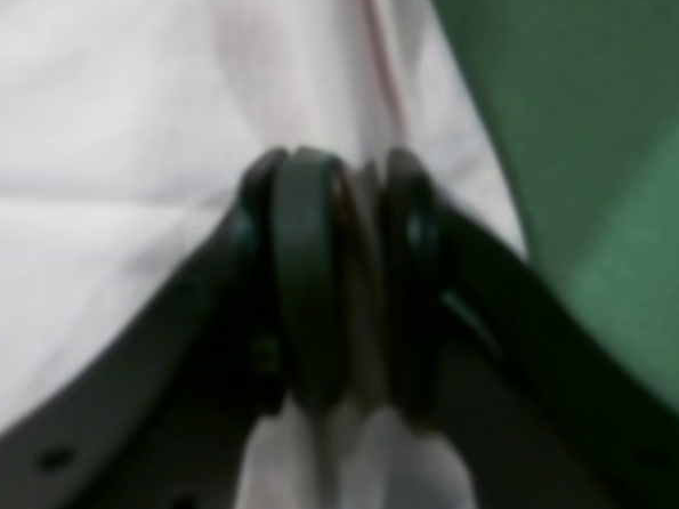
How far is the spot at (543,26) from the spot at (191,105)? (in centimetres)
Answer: 7.0
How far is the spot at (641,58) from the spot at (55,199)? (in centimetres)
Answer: 11.7
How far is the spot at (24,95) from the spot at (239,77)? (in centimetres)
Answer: 4.5
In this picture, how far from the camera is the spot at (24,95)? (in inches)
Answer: 5.0
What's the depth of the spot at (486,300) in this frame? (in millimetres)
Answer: 79
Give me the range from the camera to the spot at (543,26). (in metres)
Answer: 0.120
